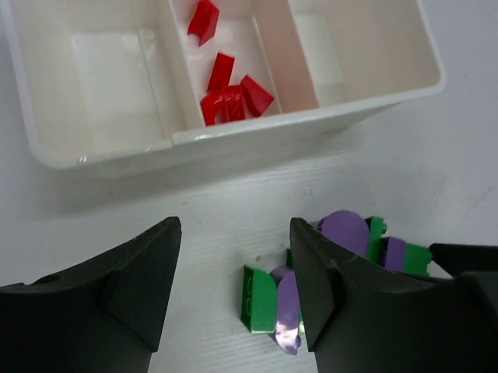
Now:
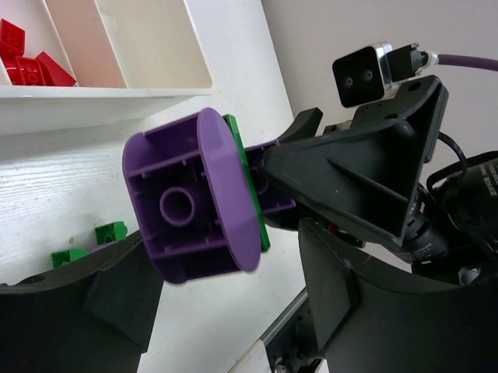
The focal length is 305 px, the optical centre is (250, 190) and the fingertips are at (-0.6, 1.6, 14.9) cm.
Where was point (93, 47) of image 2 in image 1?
[289, 59]
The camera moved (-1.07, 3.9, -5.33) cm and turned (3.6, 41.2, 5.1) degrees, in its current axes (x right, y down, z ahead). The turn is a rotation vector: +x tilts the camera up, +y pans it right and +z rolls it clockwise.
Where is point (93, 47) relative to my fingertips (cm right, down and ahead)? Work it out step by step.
Same point in image 1: (289, 59)
Lens distortion: small
Corrected for the turn = (289, 59) rotated by (-3.6, -41.2, -5.1) degrees = (33, 65)
Shift in x = 33 − 93 = -60 px
Pixels from centre = 33 − 250 = -217 px
Depth = (focal length × move right − pixels from centre × move ahead) ÷ shift = (305 × (-1.07) − (-217) × (-5.33)) ÷ (-60) = (-326.35 − 1156.61) ÷ (-60) = -1482.96 ÷ (-60) = 24.7 cm
Right of the camera ≈ -12.8 cm
Down from the camera ≈ -11.9 cm
Offset = (right, down, depth) − fingertips = (-12.8, -11.9, 24.7) − (-0.6, 1.6, 14.9) = (-12.2, -13.5, 9.8) cm
Would the fingertips close on that exact spot? no
